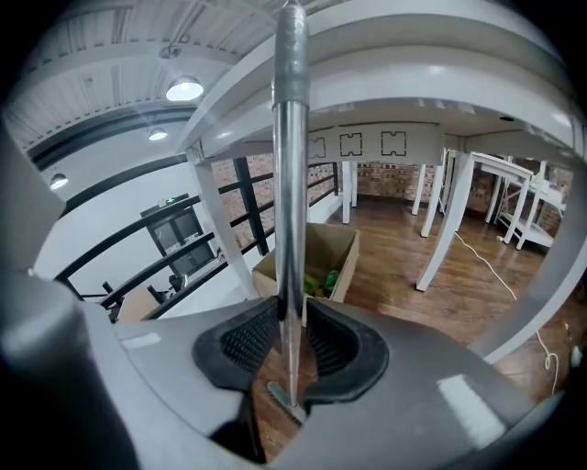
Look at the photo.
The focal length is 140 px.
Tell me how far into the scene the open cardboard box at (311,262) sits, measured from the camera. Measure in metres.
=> 0.899m.
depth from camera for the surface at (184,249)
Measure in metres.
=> 0.518m.
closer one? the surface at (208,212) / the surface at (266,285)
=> The surface at (208,212).
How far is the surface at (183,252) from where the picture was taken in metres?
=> 0.517m.
